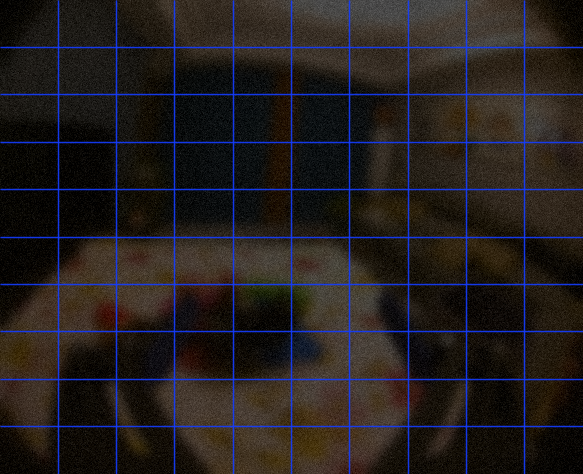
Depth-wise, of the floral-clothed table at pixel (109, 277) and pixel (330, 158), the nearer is the floral-clothed table at pixel (109, 277).
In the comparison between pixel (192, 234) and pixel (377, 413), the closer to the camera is pixel (377, 413).
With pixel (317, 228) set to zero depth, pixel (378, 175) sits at 3.9 ft.
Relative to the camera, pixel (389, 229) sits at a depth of 7.3 ft.
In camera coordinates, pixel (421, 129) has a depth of 8.3 ft.
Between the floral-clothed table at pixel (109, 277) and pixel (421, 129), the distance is 11.6 ft.
